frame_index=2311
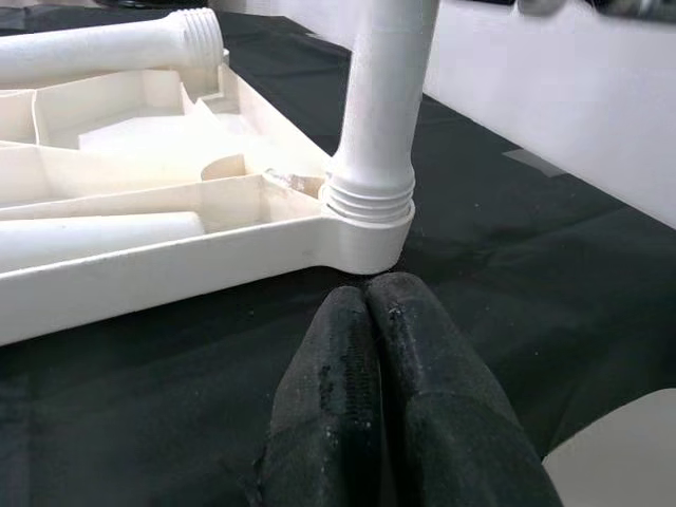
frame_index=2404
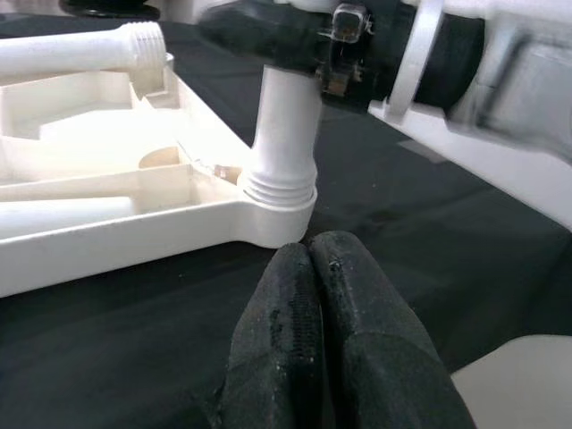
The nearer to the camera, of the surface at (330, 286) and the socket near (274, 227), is the surface at (330, 286).
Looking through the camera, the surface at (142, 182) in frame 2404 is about 0.245 metres away.
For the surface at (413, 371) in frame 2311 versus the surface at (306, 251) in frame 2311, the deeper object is the surface at (306, 251) in frame 2311.
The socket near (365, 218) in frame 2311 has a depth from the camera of 0.226 metres.
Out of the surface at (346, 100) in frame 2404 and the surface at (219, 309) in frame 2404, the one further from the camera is the surface at (219, 309) in frame 2404.
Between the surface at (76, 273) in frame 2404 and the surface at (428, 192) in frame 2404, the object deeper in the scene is the surface at (428, 192) in frame 2404.
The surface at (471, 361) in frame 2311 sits 0.067 metres from the camera.
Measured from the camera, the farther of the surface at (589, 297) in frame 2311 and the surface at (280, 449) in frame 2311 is the surface at (589, 297) in frame 2311.
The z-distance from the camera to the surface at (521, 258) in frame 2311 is 0.307 metres.
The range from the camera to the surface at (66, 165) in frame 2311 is 0.252 metres.
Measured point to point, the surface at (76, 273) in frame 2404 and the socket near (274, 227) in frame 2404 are 0.123 metres apart.
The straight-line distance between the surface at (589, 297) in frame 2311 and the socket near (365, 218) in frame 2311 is 0.174 metres.
